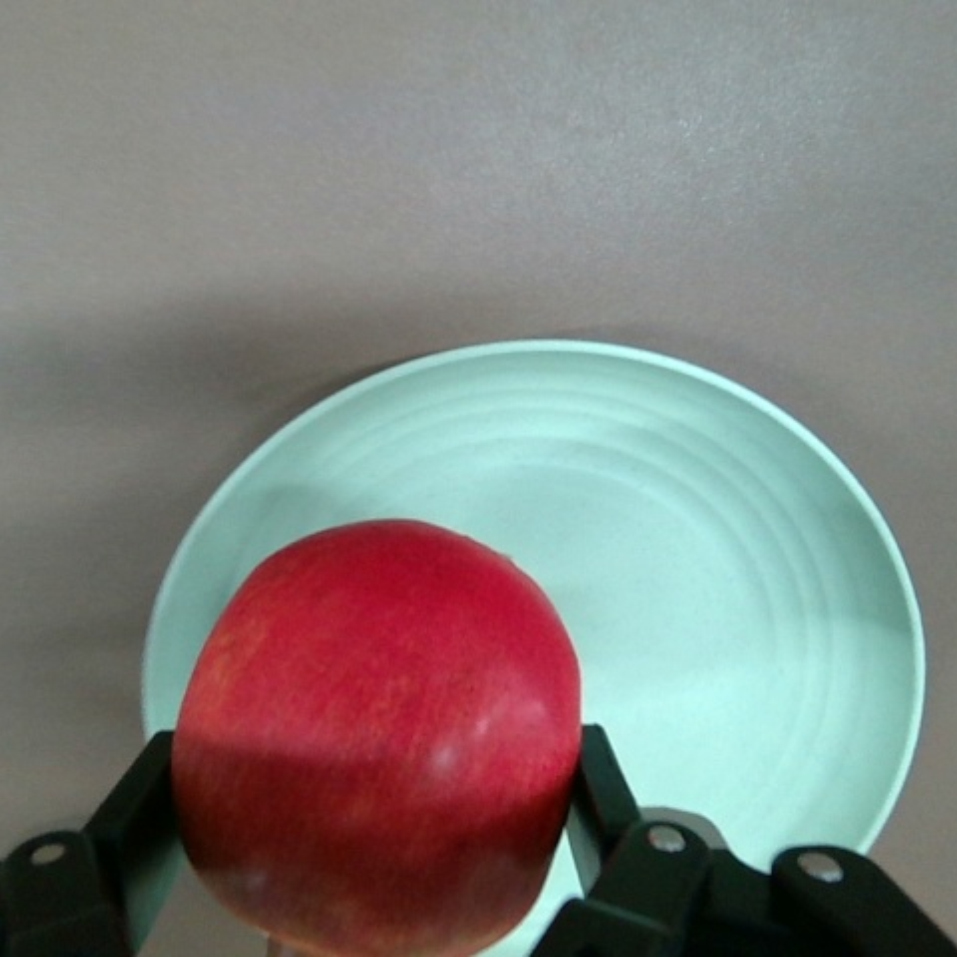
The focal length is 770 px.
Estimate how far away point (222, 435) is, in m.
0.224
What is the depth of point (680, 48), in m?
0.193
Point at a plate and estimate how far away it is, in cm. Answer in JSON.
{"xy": [720, 569], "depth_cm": 22.3}
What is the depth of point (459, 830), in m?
0.114
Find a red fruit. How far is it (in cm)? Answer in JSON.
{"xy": [379, 728], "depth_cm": 11.5}
